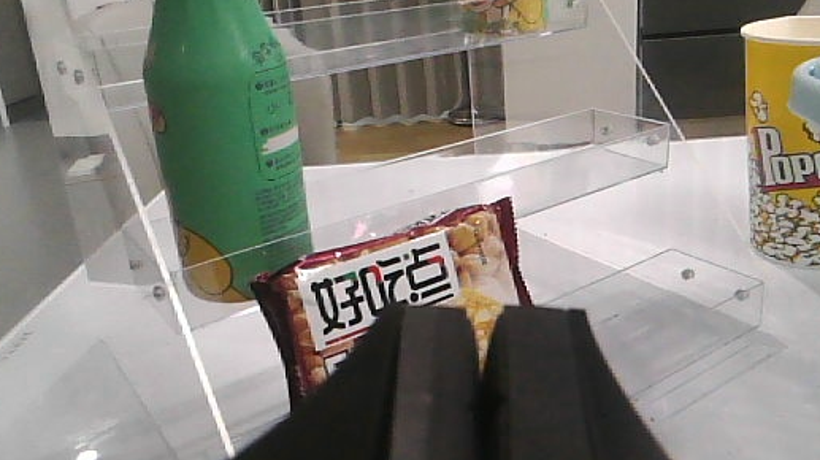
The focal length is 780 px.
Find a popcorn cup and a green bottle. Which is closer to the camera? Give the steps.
Popcorn cup: pixel (789, 149), depth ~ 57.1 cm
Green bottle: pixel (218, 76), depth ~ 34.5 cm
Depths: 34.5 < 57.1
Closer to the camera: green bottle
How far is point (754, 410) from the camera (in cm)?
43.7
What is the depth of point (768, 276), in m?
0.590
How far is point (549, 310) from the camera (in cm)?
11.2
